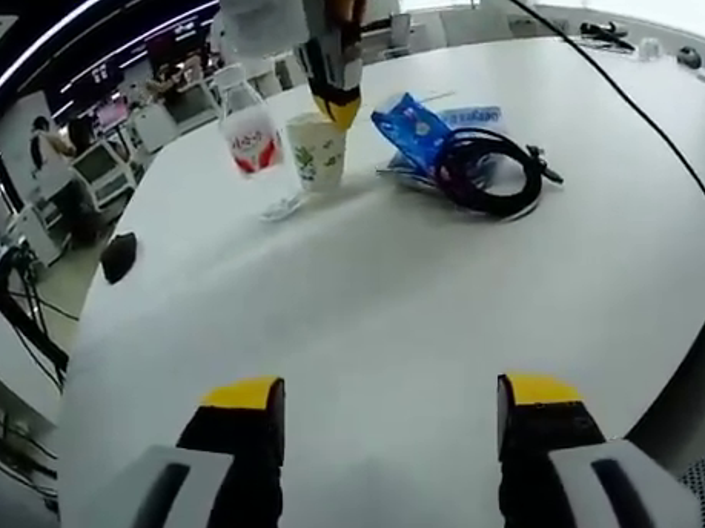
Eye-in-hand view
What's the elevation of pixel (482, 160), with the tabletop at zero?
Around 2.2 cm
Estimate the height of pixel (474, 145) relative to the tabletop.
Around 3.8 cm
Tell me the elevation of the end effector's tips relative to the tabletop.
Around 6.9 cm
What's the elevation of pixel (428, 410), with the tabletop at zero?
Around 0.0 cm
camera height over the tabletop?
Around 18.5 cm
